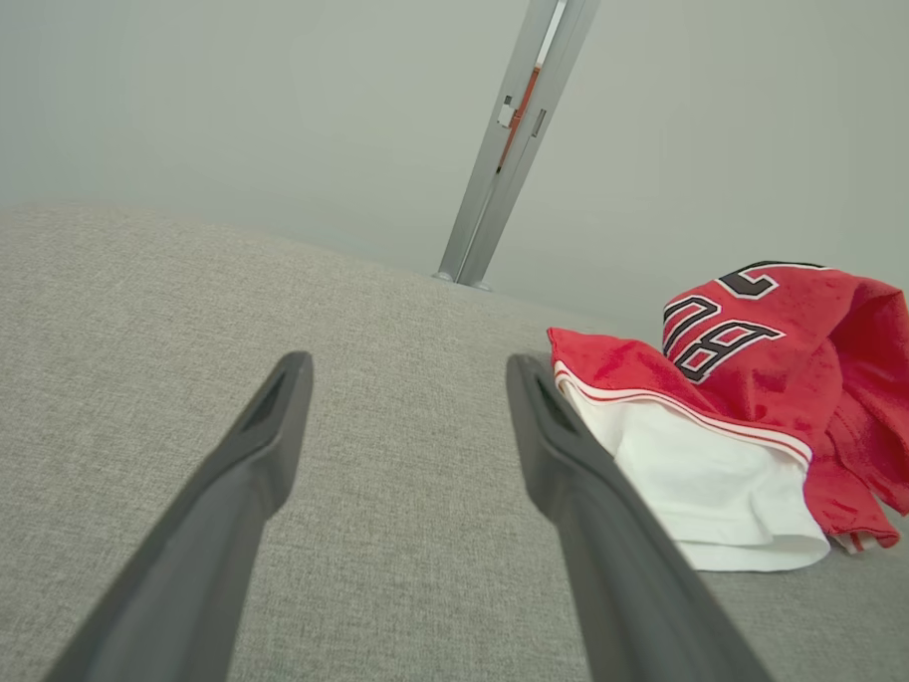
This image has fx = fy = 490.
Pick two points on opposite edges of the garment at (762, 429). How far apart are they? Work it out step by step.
Actual size ≈ 19.0 cm
Edges: (715, 279), (806, 564)
Size in pixels = √((806 − 715)² + (564 − 279)²) = 299 px
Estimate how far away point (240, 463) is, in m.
0.076
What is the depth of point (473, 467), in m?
0.246
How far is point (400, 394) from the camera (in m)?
0.277
